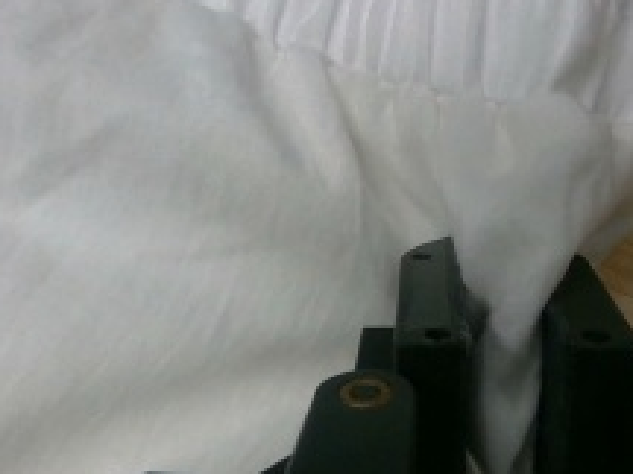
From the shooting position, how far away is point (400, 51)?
126 mm

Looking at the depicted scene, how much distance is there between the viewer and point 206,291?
10.4 centimetres

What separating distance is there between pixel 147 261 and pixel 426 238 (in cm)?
4.6

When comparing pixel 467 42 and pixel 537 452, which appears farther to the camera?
pixel 467 42

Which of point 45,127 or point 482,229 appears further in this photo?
point 45,127

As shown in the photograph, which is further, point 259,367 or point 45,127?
point 45,127

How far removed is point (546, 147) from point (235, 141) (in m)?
0.056

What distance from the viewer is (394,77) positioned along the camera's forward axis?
12.5 cm

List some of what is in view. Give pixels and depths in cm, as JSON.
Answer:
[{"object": "cloth", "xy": [95, 209], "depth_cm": 12.0}]

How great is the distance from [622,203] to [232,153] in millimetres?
67

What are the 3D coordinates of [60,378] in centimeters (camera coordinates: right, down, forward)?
(-3.8, 2.1, 10.2)

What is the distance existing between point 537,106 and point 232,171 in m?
0.053

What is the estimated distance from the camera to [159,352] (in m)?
0.101

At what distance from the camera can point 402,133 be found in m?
0.113

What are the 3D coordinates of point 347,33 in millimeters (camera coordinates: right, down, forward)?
(7, -42, 133)

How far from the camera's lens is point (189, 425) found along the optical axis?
0.314 feet

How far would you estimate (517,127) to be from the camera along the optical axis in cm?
9.9

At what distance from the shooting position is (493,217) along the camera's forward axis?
89 millimetres
